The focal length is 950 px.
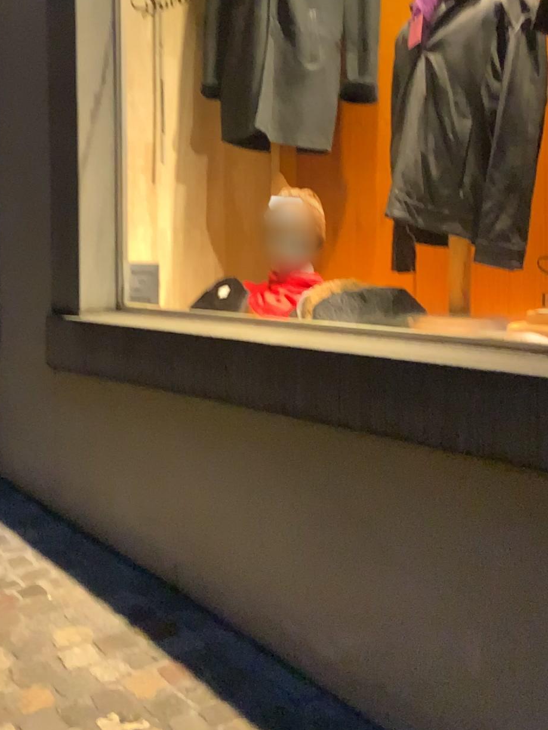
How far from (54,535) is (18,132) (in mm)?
1382

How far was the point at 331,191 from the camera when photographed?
3.38 m

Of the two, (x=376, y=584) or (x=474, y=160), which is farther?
(x=474, y=160)

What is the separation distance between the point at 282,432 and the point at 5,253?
4.97 feet

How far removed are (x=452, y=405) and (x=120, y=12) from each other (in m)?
1.86

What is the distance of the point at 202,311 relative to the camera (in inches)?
112

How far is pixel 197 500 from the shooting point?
2677 millimetres

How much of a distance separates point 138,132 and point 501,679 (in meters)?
2.06

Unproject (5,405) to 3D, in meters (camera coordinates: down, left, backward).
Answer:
(0.15, 1.00, -3.51)

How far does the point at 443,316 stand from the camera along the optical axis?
2.85 metres

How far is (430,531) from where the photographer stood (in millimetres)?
2039

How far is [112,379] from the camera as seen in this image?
288 cm

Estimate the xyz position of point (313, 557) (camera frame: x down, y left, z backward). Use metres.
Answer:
(0.47, -0.10, -2.37)

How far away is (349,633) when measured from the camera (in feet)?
7.44

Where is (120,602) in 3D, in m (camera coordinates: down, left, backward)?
(0.66, 0.43, -2.69)

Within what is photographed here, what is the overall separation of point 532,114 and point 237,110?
1040 mm

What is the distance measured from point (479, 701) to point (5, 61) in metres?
2.51

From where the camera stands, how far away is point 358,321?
2.39 meters

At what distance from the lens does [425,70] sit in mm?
2387
